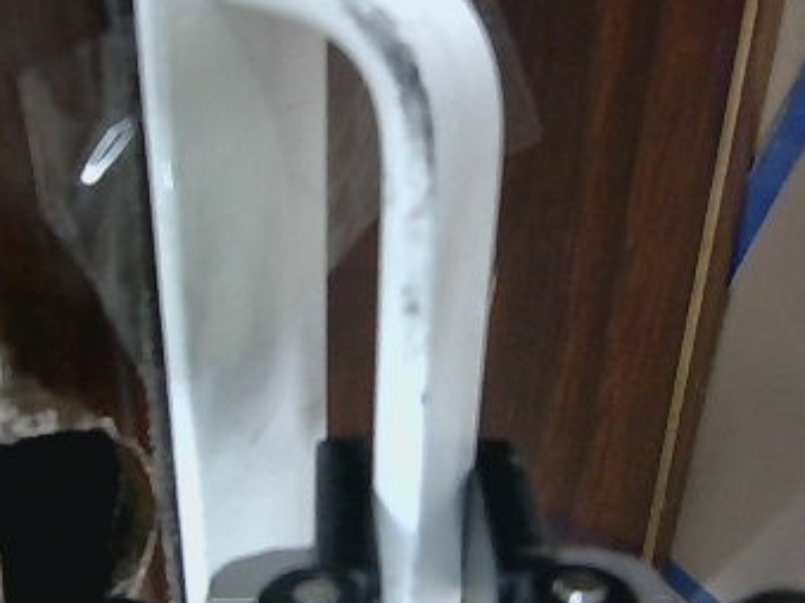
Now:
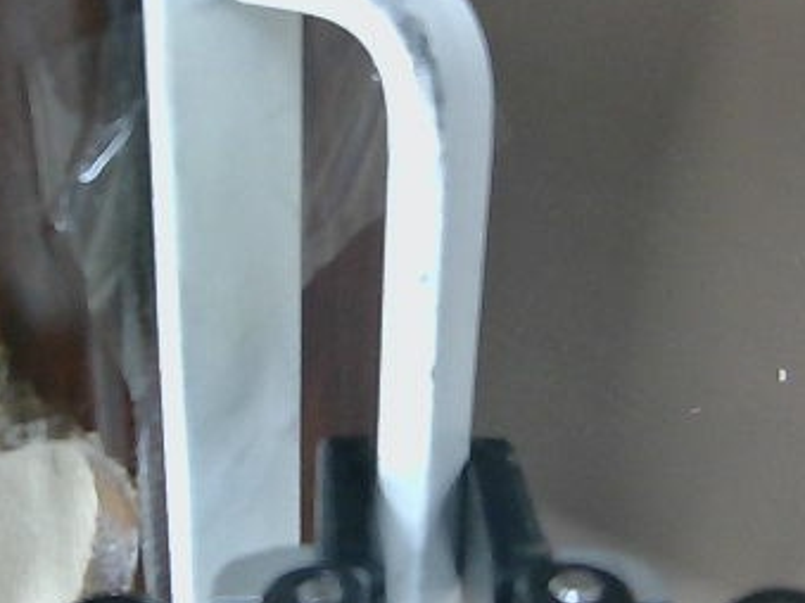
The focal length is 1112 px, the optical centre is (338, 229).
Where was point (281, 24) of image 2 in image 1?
moved
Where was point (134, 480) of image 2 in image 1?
moved
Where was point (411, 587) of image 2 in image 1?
moved
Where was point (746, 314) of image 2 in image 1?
out of view
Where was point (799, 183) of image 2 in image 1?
out of view
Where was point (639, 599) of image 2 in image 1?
on the gripper
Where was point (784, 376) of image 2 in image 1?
out of view
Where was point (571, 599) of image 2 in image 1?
on the gripper
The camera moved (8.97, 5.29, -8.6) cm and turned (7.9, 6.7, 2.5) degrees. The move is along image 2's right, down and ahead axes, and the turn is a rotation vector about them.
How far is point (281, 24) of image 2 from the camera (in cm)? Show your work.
In image 1: it moved, so can't triangulate
Depth by eye ≈ 12.9 cm
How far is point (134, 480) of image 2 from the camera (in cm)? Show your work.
In image 1: it moved, so can't triangulate
Depth by eye ≈ 14.8 cm
